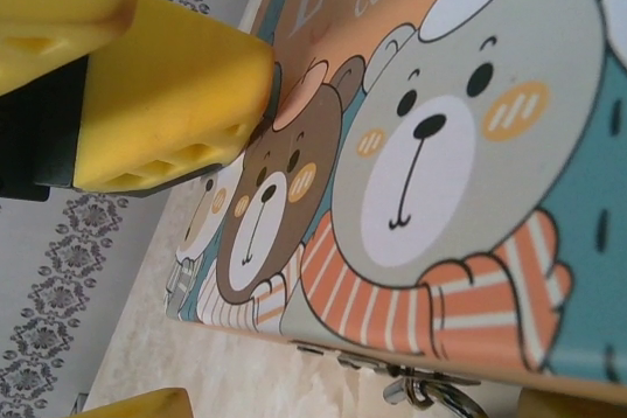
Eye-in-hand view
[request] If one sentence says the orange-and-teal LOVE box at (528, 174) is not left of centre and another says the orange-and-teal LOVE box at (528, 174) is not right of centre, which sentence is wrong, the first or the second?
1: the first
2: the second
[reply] 2
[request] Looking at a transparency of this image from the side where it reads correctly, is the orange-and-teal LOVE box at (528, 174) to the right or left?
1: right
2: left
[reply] 1
